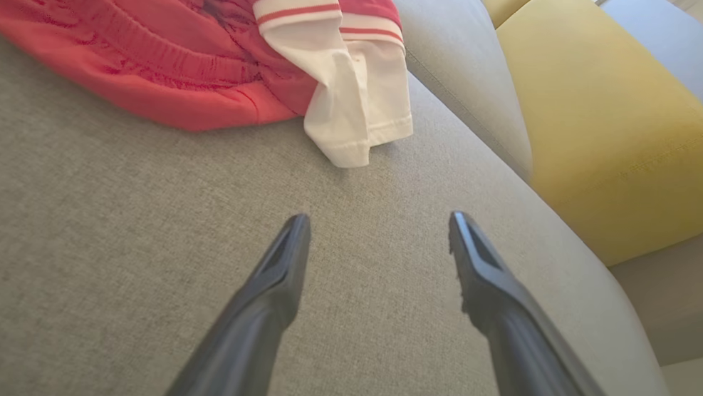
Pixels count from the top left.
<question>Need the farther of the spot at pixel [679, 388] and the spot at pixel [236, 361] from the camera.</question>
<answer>the spot at pixel [679, 388]</answer>
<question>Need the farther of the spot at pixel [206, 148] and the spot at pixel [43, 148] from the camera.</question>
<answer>the spot at pixel [206, 148]</answer>
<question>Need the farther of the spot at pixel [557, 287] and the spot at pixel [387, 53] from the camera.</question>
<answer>the spot at pixel [557, 287]</answer>
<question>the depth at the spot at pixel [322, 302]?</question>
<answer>193 mm</answer>
